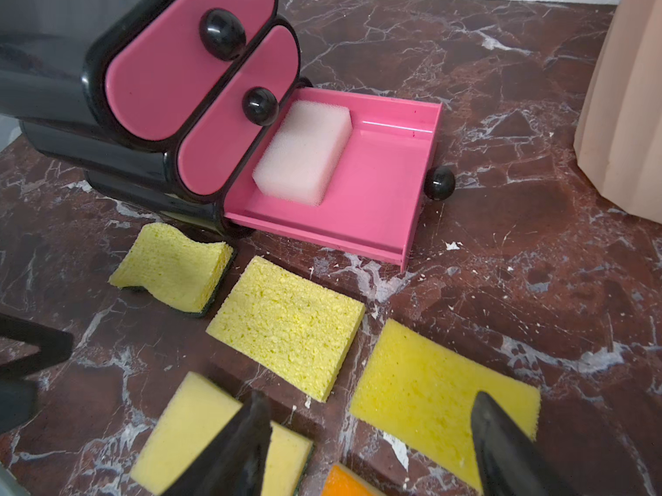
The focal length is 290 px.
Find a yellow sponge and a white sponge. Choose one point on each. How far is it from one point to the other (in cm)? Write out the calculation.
Yellow sponge: pixel (419, 385), depth ≈ 21.1 cm
White sponge: pixel (294, 171), depth ≈ 29.9 cm
Offset in the image plane ≈ 19.6 cm
Depth offset = 29.9 − 21.1 = 8.8 cm
Straight-line distance = √(offset in the image plane² + depth offset²) = √(19.6² + 8.8²) = 21.5 cm
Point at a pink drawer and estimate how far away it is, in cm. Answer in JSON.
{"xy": [163, 73], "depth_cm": 19.5}
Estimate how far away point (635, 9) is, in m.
0.186
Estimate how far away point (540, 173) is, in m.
0.297
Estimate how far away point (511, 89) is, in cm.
35.6
